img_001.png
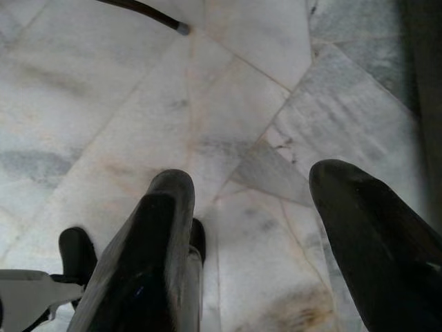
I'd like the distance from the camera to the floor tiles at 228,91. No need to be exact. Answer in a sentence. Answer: I'd estimate 67 centimetres.
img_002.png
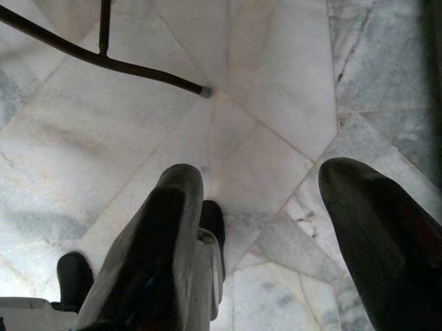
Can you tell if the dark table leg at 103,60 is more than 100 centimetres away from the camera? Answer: No
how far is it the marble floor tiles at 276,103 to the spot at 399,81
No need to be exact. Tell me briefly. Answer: Approximately 30 centimetres.
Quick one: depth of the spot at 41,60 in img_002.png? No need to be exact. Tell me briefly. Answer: Maybe 68 centimetres.
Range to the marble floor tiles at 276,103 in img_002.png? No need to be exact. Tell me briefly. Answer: 66 centimetres.
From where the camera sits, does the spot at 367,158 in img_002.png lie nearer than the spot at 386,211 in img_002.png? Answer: No
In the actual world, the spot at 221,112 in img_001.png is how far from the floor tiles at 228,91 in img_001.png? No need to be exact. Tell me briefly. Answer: Straight line: 6 centimetres.
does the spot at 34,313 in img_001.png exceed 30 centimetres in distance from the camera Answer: Yes
